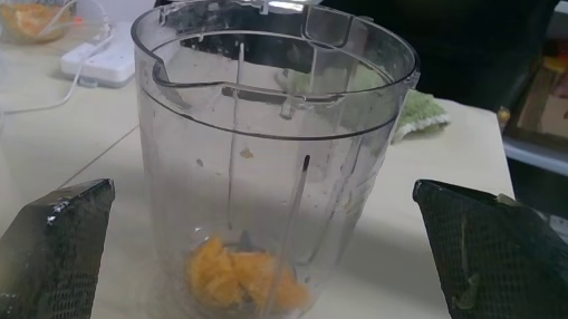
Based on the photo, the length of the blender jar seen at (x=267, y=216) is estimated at 178 mm.
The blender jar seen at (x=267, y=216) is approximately 105 mm in width.
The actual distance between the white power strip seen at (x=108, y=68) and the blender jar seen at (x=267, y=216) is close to 392 mm.
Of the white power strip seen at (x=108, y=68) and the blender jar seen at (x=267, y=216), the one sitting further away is the white power strip.
